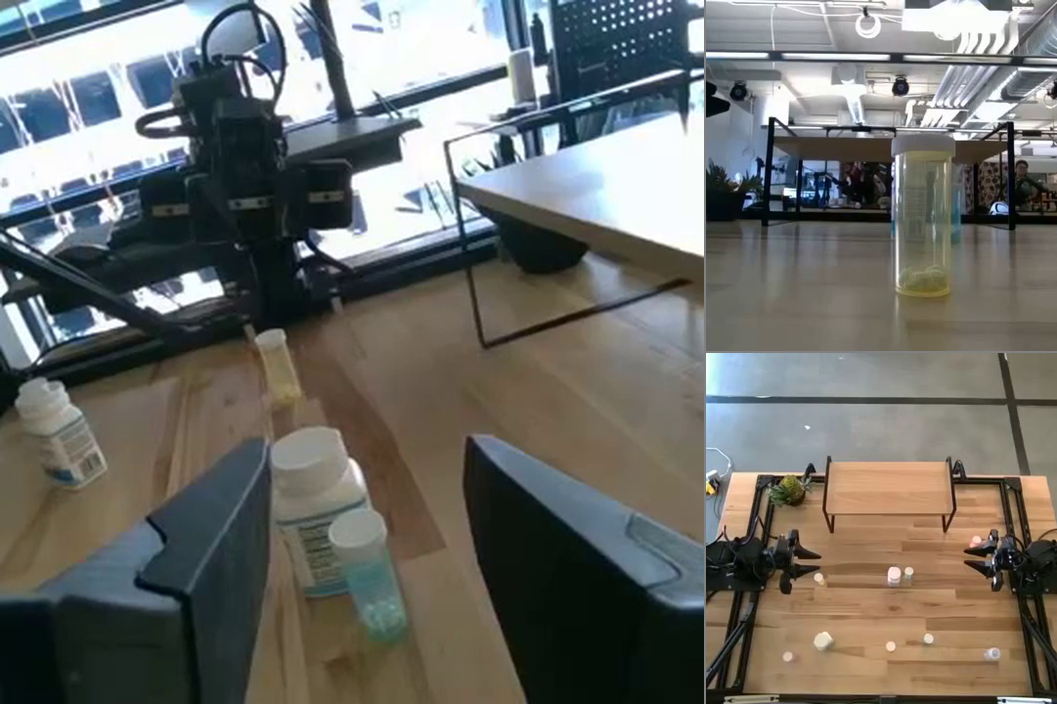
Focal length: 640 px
Prompt: How far left or right of the fingertips is the white labelled bottle near <310, 501> (m)? Positive means right.
Response: -0.014

Prompt: Give the along-axis distance from the fingertip plane to the white labelled bottle near <310, 501>. Measure in m.
Response: 0.171

